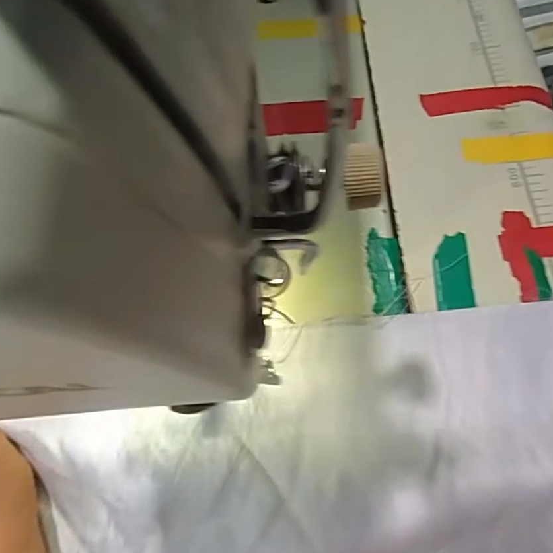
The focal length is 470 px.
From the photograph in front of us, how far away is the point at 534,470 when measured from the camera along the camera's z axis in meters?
0.194

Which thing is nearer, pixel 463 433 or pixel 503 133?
pixel 463 433

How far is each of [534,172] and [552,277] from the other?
0.206ft

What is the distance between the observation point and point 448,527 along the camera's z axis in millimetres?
198

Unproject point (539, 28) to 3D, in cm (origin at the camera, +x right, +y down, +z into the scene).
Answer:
(40.7, -38.1, 65.7)

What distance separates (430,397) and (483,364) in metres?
0.031

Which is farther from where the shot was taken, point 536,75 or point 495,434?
point 536,75

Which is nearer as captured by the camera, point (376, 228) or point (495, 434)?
point (495, 434)

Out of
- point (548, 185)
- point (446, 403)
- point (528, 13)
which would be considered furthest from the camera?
point (528, 13)

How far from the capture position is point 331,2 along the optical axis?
1.100ft

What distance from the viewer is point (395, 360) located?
235 mm

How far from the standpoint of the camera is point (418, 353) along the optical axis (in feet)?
0.768

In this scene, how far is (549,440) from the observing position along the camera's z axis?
0.200 meters

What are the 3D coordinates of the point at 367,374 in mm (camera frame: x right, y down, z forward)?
(45, 47, 234)

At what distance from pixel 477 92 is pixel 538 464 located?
0.688ft

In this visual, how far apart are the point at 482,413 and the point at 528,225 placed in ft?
0.341

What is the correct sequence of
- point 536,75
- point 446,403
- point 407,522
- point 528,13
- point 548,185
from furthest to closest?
point 528,13
point 536,75
point 548,185
point 446,403
point 407,522

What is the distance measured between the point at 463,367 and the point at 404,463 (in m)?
0.053

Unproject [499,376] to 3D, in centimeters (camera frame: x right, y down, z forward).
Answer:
(10.6, 4.6, 22.1)

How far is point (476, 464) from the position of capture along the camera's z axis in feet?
0.665

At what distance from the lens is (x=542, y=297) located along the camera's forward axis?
232 millimetres

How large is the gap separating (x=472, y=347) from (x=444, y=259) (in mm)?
48

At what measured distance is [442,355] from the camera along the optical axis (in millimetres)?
232
